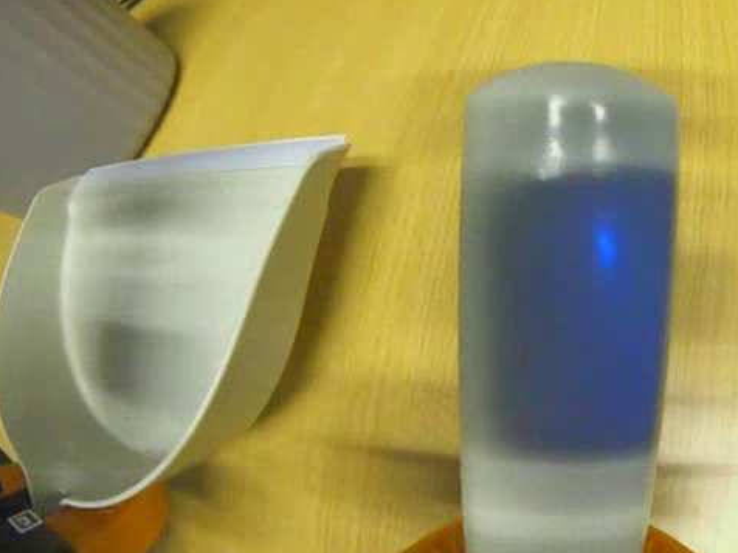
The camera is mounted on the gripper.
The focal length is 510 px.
### depth from camera for the small broom @ x=566, y=290
(in millimeters) A rough figure will do.
Around 68 mm

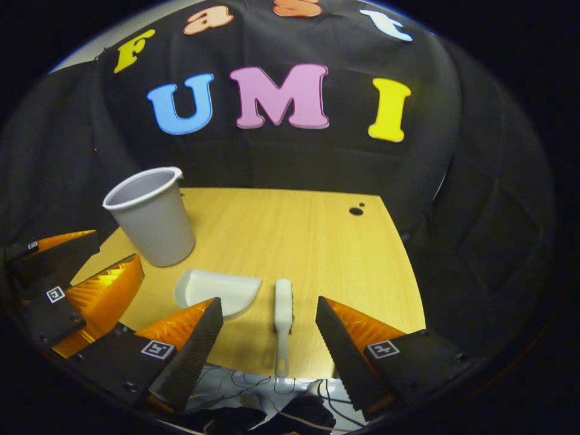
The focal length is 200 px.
### depth from camera for pixel x=364, y=344
(in millimeters) A rough figure will do.
Around 74 mm

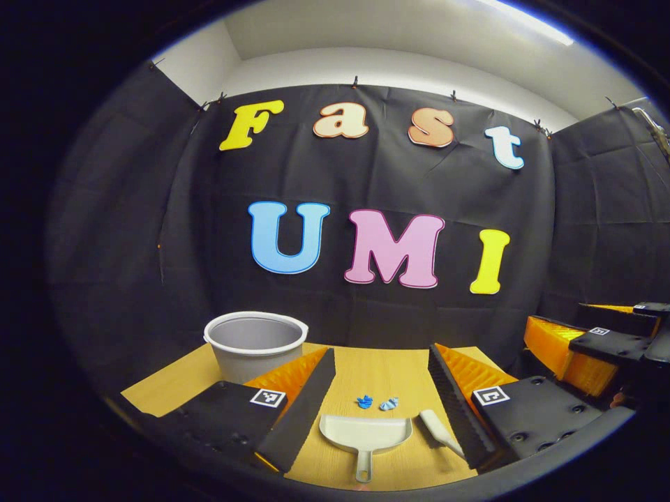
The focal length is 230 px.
### depth from camera for pixel x=520, y=344
(in millimeters) A rough figure will do.
Around 729 mm

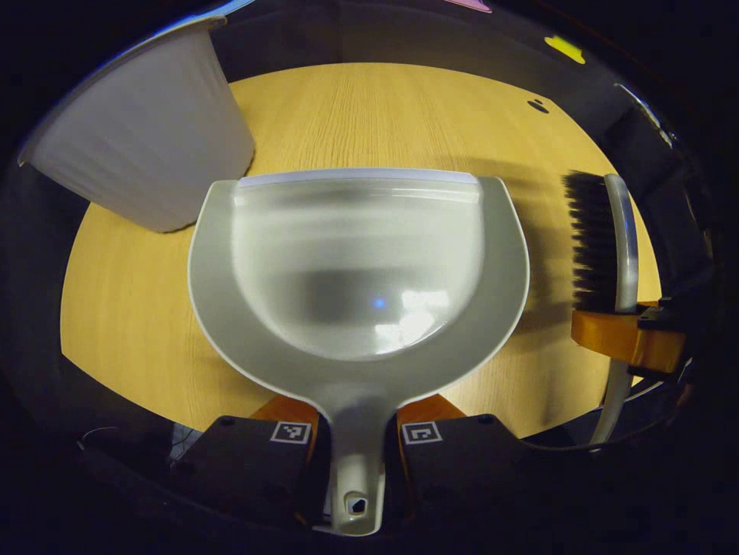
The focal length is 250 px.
### depth from camera for the white dustpan @ x=355, y=262
(in millimeters) A rough figure will do.
Around 128 mm

